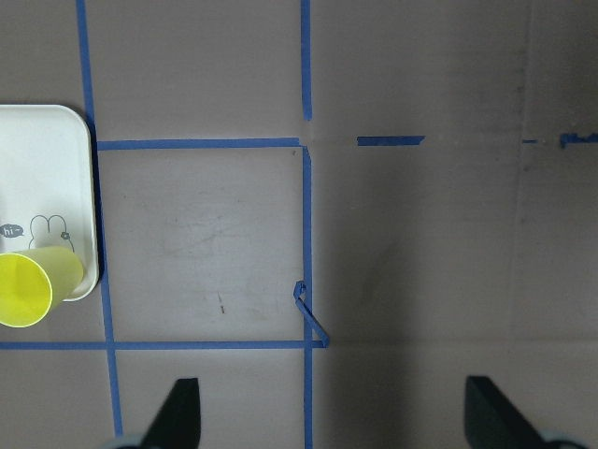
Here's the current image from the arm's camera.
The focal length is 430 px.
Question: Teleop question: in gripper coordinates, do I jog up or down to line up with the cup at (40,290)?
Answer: down

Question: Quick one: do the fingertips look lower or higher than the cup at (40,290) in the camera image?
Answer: lower

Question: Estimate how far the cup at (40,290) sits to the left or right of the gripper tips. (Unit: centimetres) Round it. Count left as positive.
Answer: +30

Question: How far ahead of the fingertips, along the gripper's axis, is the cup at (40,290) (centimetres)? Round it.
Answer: 32

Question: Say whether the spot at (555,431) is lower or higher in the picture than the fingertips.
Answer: lower

